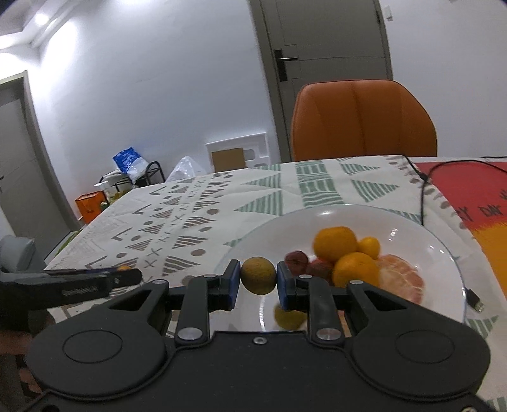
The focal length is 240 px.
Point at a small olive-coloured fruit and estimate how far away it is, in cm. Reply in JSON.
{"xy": [257, 271], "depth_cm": 12.6}
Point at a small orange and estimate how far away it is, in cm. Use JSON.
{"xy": [331, 242], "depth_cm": 20.2}
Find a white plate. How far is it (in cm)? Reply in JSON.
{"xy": [402, 238], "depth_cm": 19.5}
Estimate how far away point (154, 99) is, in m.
1.578
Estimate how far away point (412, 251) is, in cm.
18.2
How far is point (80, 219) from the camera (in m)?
2.208
